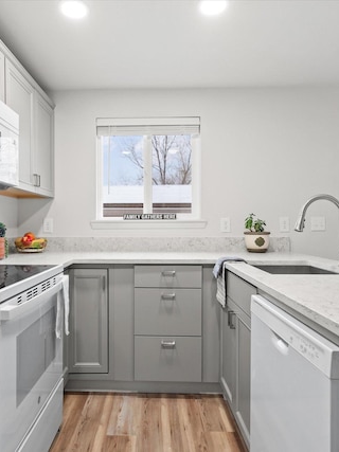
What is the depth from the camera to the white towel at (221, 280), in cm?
209.0
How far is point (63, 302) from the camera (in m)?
1.86
